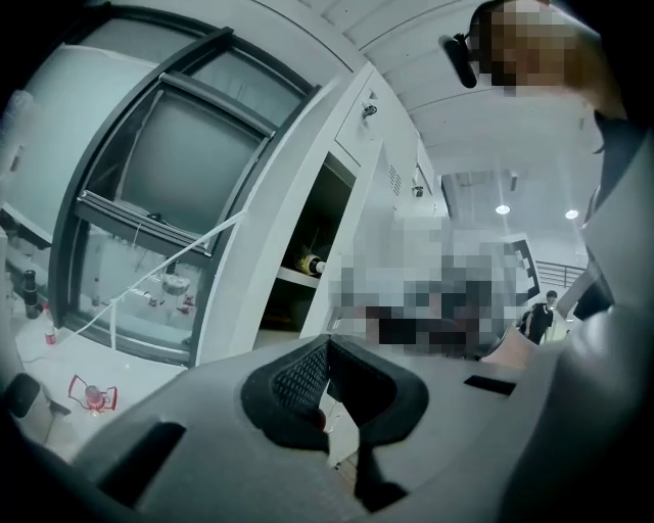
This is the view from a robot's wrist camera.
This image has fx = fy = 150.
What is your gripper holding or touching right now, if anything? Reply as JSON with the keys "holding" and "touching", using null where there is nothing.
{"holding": null, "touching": null}
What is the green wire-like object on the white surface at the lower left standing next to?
The wire-like object on the white surface at the lower left is red, not green, and it sits near a white cable.
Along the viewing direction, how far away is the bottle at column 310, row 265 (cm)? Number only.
43.6
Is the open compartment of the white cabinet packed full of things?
No, the open compartment is mostly empty.
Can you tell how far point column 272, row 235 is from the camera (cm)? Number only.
19.6
